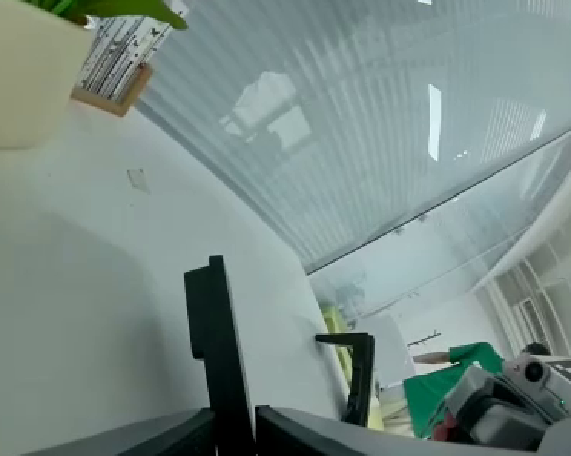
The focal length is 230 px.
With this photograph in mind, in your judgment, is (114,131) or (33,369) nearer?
(33,369)

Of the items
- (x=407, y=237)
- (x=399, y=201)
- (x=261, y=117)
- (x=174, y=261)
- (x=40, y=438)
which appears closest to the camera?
(x=40, y=438)

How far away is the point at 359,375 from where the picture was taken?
0.360m

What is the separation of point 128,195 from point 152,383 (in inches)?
5.80

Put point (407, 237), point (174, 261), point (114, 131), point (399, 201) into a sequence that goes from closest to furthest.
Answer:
point (174, 261)
point (114, 131)
point (399, 201)
point (407, 237)

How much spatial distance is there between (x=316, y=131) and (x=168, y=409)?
459 millimetres

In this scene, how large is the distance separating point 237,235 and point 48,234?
0.257 meters

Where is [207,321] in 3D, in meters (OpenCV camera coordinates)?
(-0.035, 0.042, 0.096)

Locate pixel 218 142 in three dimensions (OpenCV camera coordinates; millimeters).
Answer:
(-103, -143, 373)

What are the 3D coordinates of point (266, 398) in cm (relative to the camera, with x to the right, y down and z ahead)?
(-1.2, 15.6, 17.6)

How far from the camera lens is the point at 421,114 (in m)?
0.481

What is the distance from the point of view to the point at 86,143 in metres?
0.153

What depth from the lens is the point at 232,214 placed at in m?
0.370

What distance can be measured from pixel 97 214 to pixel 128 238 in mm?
27

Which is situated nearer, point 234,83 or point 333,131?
point 234,83

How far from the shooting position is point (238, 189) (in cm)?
46.3

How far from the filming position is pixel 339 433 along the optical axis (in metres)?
0.059

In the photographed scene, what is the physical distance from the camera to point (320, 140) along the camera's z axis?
1.492ft

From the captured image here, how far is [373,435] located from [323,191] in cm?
54.1

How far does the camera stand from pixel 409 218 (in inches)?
31.07

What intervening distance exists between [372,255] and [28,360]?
0.955 meters

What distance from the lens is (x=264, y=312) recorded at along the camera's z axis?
0.278m

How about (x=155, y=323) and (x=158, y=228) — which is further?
(x=158, y=228)
